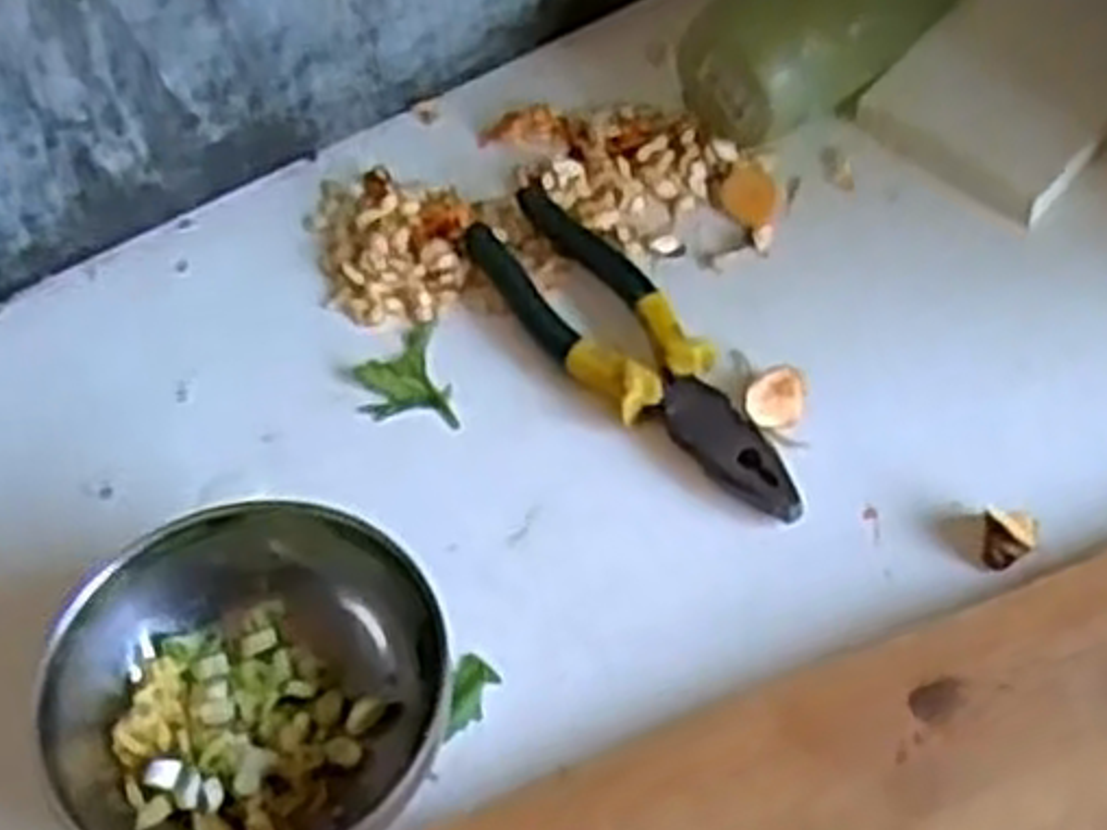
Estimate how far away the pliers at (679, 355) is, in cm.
67.1
